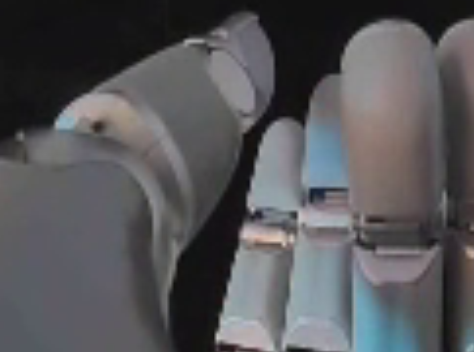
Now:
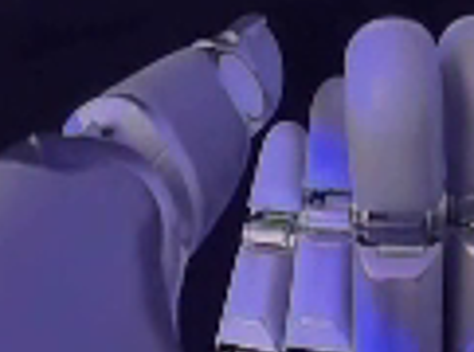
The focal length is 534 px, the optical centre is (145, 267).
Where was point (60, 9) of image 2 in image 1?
out of view
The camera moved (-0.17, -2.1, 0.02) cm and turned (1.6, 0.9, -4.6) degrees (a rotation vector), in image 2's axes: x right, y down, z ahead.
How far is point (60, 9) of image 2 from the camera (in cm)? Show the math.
Match in image 1: out of view, so can't triangulate
Depth ≈ 69.1 cm
